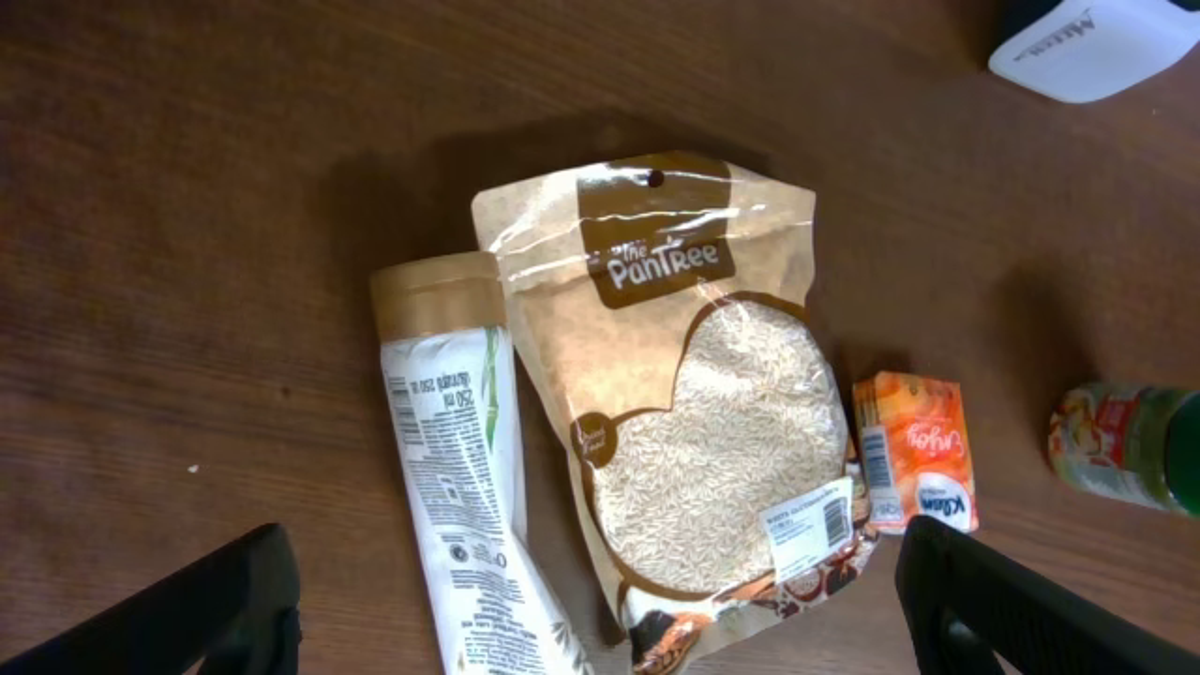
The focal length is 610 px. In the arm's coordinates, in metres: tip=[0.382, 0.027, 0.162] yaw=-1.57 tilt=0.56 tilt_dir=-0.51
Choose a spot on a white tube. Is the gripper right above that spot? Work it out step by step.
White tube: at (460, 507)
Spot straight below the gripper: (491, 443)
Error right in the picture ≈ -0.010 m
Error up in the picture ≈ -0.024 m
Picture right, in the arm's axes = (cos(yaw), sin(yaw)) = (cos(-1.57), sin(-1.57)) = (0.001, -1.000)
Picture up, in the arm's axes = (-sin(yaw), cos(yaw)) = (1.000, 0.001)
Move = error right × picture right + error up × picture up = -0.010 × (0.001, -1.000) + (-0.024) × (1.000, 0.001) = (-0.024, 0.010) m
New position = tip + move = (0.382, 0.027) + (-0.024, 0.010) = (0.358, 0.037) m
Length of the move = √((-0.024)² + 0.010²) = 0.026 m
Lined up (within 0.02 m)? 0.026 ≥ 0.02, so no
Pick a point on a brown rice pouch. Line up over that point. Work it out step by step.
Brown rice pouch: at (694, 432)
Spot straight below the gripper: (491, 443)
Error right in the picture ≈ 0.095 m
Error up in the picture ≈ -0.002 m
Picture right, in the arm's axes = (cos(yaw), sin(yaw)) = (cos(-1.57), sin(-1.57)) = (0.001, -1.000)
Picture up, in the arm's axes = (-sin(yaw), cos(yaw)) = (1.000, 0.001)
Move = error right × picture right + error up × picture up = 0.095 × (0.001, -1.000) + (-0.002) × (1.000, 0.001) = (-0.002, -0.095) m
New position = tip + move = (0.382, 0.027) + (-0.002, -0.095) = (0.380, -0.068) m
Length of the move = √((-0.002)² + (-0.095)²) = 0.095 m
Lined up already (within 0.02 m)? 0.095 ≥ 0.02, so no
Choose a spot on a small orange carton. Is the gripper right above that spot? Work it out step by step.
Small orange carton: at (915, 450)
Spot straight below the gripper: (491, 443)
Error right in the picture ≈ 0.205 m
Error up in the picture ≈ -0.012 m
Picture right, in the arm's axes = (cos(yaw), sin(yaw)) = (cos(-1.57), sin(-1.57)) = (0.001, -1.000)
Picture up, in the arm's axes = (-sin(yaw), cos(yaw)) = (1.000, 0.001)
Move = error right × picture right + error up × picture up = 0.205 × (0.001, -1.000) + (-0.012) × (1.000, 0.001) = (-0.012, -0.205) m
New position = tip + move = (0.382, 0.027) + (-0.012, -0.205) = (0.370, -0.178) m
Length of the move = √((-0.012)² + (-0.205)²) = 0.205 m
Lined up (within 0.02 m)? 0.205 ≥ 0.02, so no
